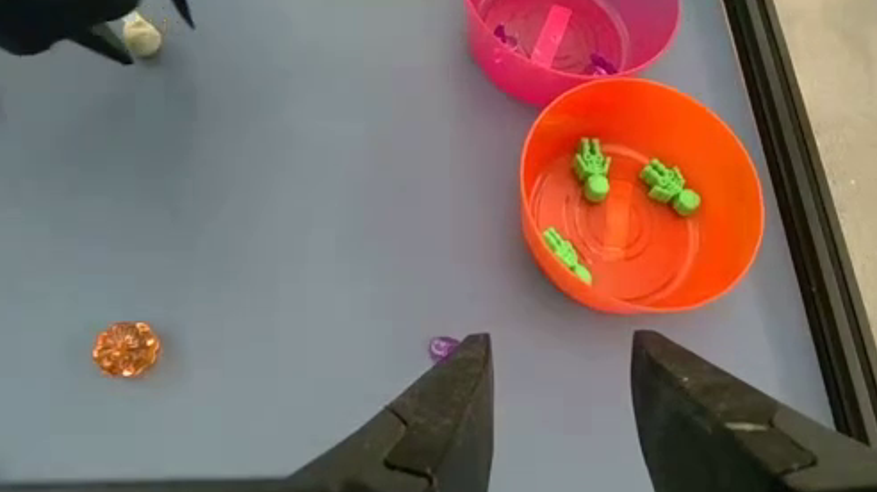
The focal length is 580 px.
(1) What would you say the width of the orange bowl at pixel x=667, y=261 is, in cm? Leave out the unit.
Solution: 11.5
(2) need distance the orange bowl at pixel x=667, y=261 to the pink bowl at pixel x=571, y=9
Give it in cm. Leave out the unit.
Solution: 16.3
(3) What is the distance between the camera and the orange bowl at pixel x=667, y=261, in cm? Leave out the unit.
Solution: 30.2
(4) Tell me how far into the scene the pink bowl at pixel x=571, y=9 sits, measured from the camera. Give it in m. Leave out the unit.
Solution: 0.346
